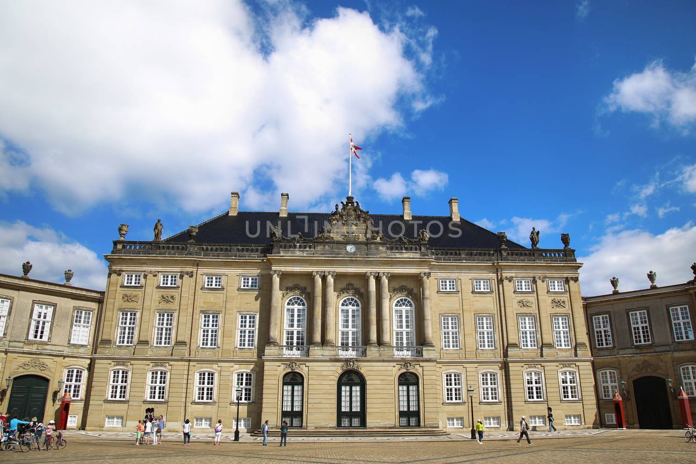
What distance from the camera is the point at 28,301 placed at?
3748 cm

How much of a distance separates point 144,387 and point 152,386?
1.70 ft

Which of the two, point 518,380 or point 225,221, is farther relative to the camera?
point 225,221

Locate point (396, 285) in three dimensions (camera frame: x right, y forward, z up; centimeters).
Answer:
(395, 4176, -434)

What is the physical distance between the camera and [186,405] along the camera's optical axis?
3838 centimetres

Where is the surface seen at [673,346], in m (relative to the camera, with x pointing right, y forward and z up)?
(24.88, 39.39, -8.74)

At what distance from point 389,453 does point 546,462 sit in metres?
7.49

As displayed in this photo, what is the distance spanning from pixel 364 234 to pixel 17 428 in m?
26.0

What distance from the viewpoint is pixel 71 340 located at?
128 feet

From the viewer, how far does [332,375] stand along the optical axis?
38365 millimetres

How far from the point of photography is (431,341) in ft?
131

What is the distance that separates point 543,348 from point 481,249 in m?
9.19

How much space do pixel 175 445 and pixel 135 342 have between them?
12.1m

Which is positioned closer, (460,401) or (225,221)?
(460,401)

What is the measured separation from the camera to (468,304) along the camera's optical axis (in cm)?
4214

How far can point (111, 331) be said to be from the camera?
3950cm

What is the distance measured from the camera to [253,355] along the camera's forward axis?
3993cm

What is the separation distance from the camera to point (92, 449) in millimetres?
26429

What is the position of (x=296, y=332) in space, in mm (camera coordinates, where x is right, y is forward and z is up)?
(-3991, 40423, -7851)

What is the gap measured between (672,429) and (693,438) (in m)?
8.79

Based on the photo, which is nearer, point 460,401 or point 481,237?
point 460,401
